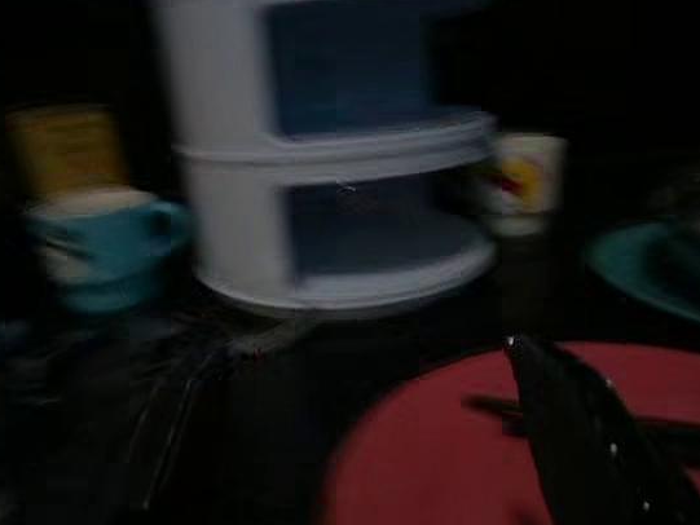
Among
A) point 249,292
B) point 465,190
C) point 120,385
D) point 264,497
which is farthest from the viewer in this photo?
point 465,190

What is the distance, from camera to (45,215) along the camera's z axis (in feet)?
1.157

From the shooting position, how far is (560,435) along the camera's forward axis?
0.085 metres

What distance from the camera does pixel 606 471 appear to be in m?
0.071

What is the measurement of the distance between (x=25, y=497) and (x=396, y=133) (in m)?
0.249

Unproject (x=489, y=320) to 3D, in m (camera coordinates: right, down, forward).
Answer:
(0.089, 0.036, 0.333)

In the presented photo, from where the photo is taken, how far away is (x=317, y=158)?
299 mm

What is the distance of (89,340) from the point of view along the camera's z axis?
1.046 feet

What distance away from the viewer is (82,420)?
0.801 feet

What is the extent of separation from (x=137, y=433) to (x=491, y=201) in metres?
0.422

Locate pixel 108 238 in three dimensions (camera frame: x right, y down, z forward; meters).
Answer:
(-0.168, -0.017, 0.360)

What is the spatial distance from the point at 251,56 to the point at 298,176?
0.232 ft

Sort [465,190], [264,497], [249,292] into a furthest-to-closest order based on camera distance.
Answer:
1. [465,190]
2. [249,292]
3. [264,497]

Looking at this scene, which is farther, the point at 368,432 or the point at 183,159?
the point at 183,159

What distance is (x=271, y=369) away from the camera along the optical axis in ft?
0.961

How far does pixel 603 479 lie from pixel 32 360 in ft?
1.021

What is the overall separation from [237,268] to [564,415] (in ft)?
0.908

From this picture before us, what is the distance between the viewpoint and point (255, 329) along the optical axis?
0.331 metres

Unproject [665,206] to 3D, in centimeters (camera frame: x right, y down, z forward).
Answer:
(19.3, -3.4, 32.2)

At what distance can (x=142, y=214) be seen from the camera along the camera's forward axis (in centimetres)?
37.8

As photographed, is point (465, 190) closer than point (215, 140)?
No

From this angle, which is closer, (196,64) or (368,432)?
(368,432)

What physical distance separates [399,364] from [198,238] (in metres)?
0.165
